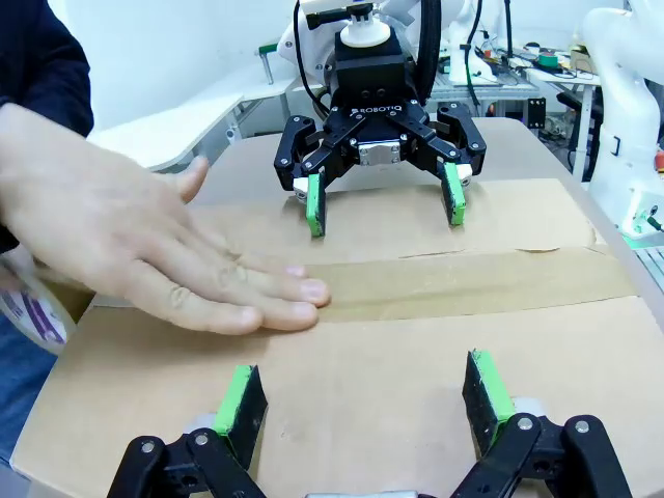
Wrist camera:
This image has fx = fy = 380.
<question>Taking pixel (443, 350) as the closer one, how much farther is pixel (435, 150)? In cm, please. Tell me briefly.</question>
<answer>Roughly 10.4 cm.</answer>
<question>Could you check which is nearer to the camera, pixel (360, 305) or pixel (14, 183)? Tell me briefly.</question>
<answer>Looks like pixel (14, 183).</answer>
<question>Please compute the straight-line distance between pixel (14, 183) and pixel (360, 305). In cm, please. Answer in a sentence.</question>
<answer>My estimate is 21.1 cm.</answer>
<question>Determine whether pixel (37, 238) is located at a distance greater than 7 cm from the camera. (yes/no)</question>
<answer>yes</answer>
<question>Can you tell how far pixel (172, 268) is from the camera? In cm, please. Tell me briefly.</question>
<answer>18.7 cm or so.</answer>
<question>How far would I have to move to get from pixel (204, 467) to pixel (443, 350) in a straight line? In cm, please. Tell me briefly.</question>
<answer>Around 12.3 cm.</answer>
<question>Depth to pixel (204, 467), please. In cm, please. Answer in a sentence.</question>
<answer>Pixel (204, 467) sits about 8.3 cm away.</answer>
